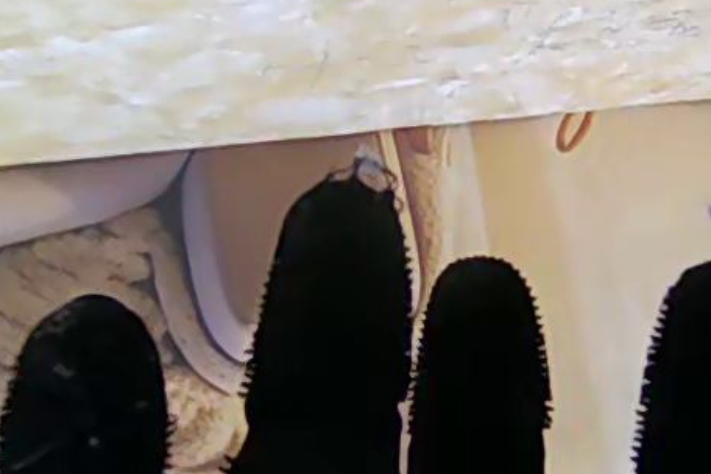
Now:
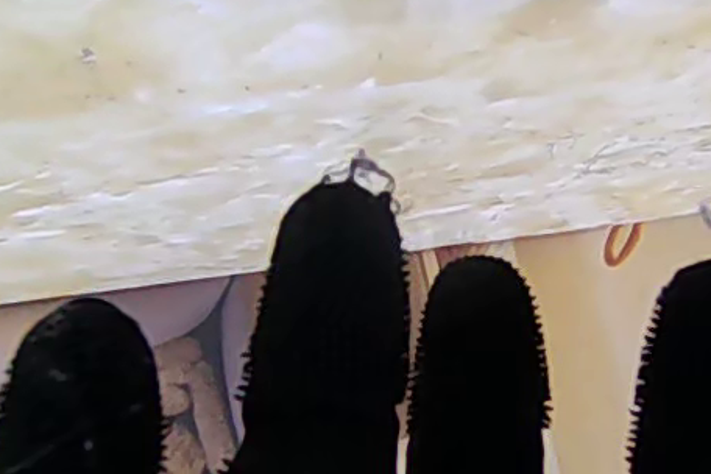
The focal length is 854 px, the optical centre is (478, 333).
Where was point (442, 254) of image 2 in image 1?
[400, 137]
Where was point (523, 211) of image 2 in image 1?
[478, 89]
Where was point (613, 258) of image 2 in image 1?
[565, 144]
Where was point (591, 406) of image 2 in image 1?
[541, 285]
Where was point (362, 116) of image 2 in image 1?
out of view
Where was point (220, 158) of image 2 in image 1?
[184, 2]
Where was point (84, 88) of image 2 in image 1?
out of view
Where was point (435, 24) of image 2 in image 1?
out of view
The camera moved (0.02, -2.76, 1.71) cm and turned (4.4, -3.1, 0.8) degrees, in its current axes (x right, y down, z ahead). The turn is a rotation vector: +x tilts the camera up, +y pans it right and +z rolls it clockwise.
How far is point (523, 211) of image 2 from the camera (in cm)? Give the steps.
In image 1: (478, 89)
Lens distortion: small
Without the rotation = (478, 89) rotated by (-4.4, 3.1, -0.8) degrees = (521, 158)
Disparity in y = 158 − 211 = -53 px
Pixels from centre = 158 − 333 = -175 px
Depth = (focal length × move down − pixels from centre × move ahead) ÷ disparity = (854 × (-2.76) − (-175) × 1.71) ÷ (-53) = (-2357.04 − (-299.25)) ÷ (-53) = -2057.79 ÷ (-53) = 38.8 cm
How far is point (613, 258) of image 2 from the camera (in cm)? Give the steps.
In image 1: (565, 144)
Lens distortion: small
Without the rotation = (565, 144) rotated by (-4.4, 3.1, -0.8) degrees = (608, 209)
Disparity in y = 209 − 258 = -49 px
Pixels from centre = 209 − 333 = -124 px
Depth = (focal length × move down − pixels from centre × move ahead) ÷ disparity = (854 × (-2.76) − (-124) × 1.71) ÷ (-49) = (-2357.04 − (-212.04)) ÷ (-49) = -2145 ÷ (-49) = 43.8 cm
